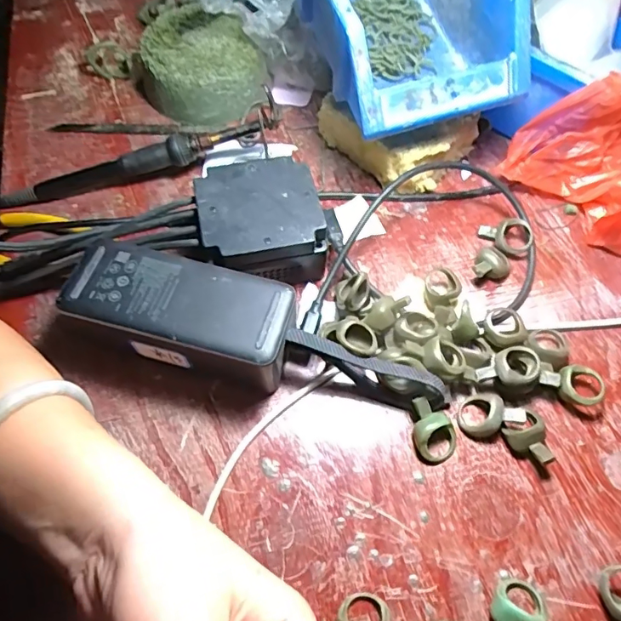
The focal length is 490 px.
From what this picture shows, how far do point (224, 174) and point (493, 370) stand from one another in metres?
0.212

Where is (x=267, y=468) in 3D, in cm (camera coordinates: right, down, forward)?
(-2.5, 9.1, 28.4)

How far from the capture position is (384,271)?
35.4 centimetres

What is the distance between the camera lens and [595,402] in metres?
0.292

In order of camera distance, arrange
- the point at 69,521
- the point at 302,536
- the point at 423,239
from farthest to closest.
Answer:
the point at 423,239, the point at 302,536, the point at 69,521

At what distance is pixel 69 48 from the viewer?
0.456 metres

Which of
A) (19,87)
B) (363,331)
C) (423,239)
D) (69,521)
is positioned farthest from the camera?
(19,87)

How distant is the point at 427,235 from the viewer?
369 millimetres

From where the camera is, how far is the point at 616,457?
11.46 inches

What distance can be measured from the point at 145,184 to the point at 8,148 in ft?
0.388

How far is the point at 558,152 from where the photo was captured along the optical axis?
0.373m

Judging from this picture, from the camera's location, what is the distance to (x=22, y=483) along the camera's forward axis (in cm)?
21.7

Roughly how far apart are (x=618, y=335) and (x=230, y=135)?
30.9cm

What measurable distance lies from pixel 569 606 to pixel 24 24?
621 mm

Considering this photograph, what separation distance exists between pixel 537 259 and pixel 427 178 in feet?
0.334

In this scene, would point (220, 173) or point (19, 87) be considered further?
point (19, 87)

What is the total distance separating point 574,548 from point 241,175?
295mm

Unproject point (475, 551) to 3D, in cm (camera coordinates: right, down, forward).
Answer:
(8.9, 13.0, 26.5)

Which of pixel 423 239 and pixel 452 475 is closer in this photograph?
pixel 452 475

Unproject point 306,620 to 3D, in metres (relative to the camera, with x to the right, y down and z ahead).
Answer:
(-0.001, 0.115, 0.183)

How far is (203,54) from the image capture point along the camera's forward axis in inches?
15.51

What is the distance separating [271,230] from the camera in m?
0.307

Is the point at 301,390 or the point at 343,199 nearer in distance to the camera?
the point at 301,390
